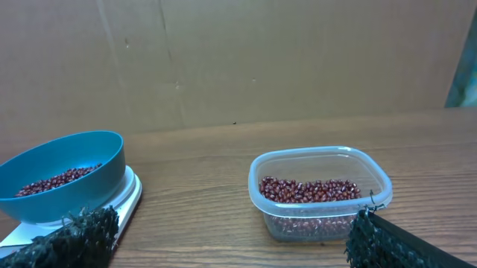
**How far are the fingers' ends from the scale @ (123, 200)? Roughly is fine.**
about 318 mm

**How far apart sideways are the gripper tips and the blue bowl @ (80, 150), and in what direction? Roughly is fine.**
left 269 mm

**What's the range from the camera to the blue bowl? Roughly is fine.**
about 409 mm

